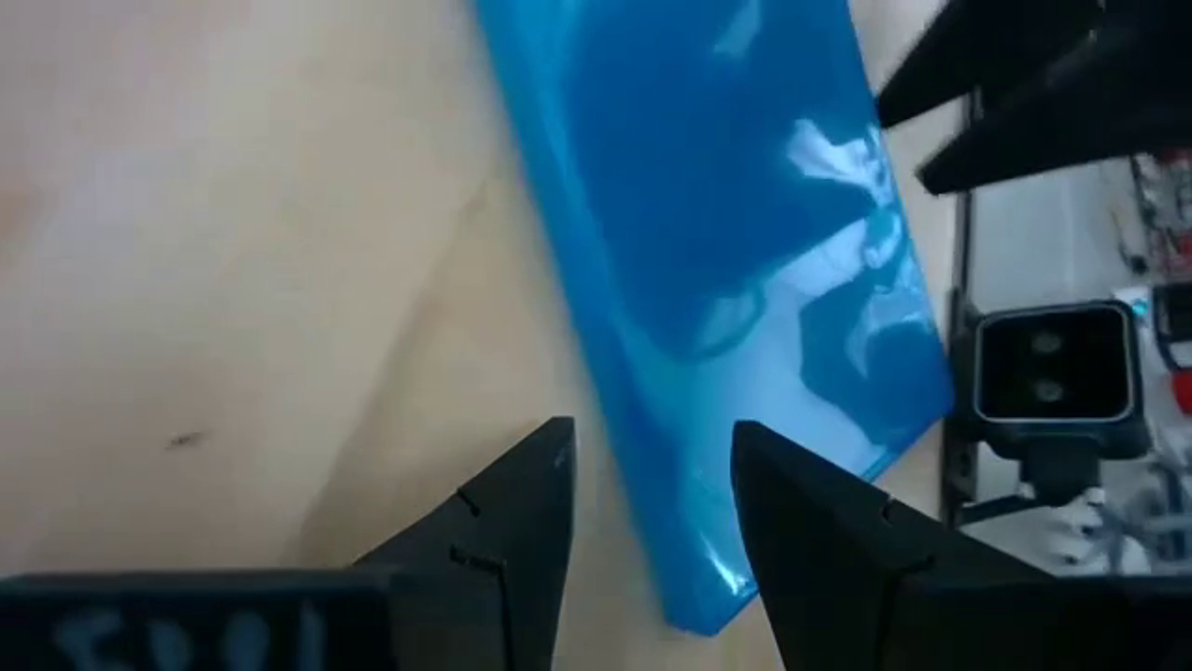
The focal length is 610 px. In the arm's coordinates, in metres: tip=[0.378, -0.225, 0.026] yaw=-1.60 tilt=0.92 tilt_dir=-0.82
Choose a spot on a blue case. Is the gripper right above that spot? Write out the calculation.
Blue case: pixel (690, 103)
Spot straight below the gripper: (603, 450)
Offset right in the picture ≈ 0.014 m
Offset up in the picture ≈ 0.078 m
Picture right, in the arm's axes = (cos(yaw), sin(yaw)) = (cos(-1.60), sin(-1.60)) = (-0.029, -1.000)
Picture up, in the arm's axes = (-sin(yaw), cos(yaw)) = (1.000, -0.029)
Move = offset right · picture right + offset up · picture up = 0.014 · (-0.029, -1.000) + 0.078 · (1.000, -0.029) = (0.078, -0.016) m
Target = tip + move = (0.378, -0.225) + (0.078, -0.016) = (0.456, -0.241) m
Length of the move = √(0.078² + (-0.016)²) = 0.080 m
Lined up (within 0.02 m)? 0.080 ≥ 0.02, so no
